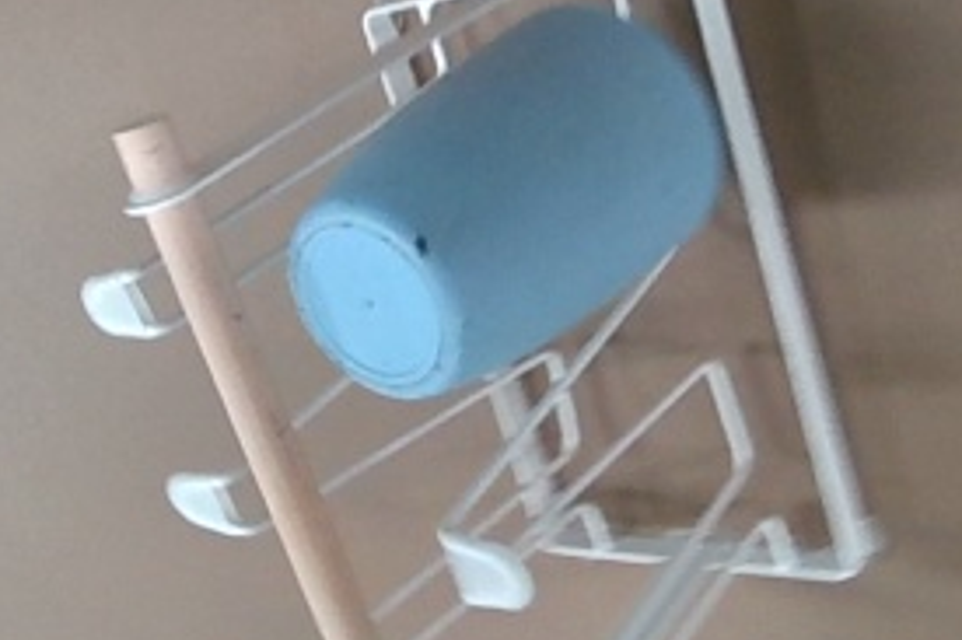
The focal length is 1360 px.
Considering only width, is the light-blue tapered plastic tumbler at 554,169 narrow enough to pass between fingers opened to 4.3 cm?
no
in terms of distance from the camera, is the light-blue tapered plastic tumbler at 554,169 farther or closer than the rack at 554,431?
closer
